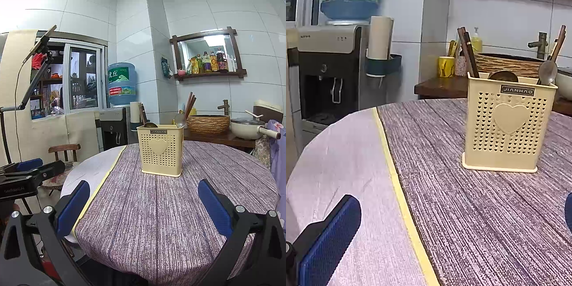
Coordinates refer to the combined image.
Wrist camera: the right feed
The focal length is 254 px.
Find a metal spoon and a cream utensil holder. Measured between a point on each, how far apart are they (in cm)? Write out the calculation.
Metal spoon: pixel (547, 71), depth ≈ 40.0 cm
Cream utensil holder: pixel (508, 124), depth ≈ 39.4 cm
Gap in the image plane ≈ 11.2 cm
Depth gap = 40.0 − 39.4 = 0.6 cm
Distance = √(gap in the image plane² + depth gap²) = √(11.2² + 0.6²) = 11.2 cm
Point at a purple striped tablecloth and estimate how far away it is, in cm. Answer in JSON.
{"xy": [502, 237], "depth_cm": 27.1}
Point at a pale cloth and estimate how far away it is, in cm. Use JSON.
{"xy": [370, 241], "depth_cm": 24.3}
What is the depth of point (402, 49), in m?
1.088
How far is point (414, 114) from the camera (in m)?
0.667
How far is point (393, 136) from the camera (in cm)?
51.5
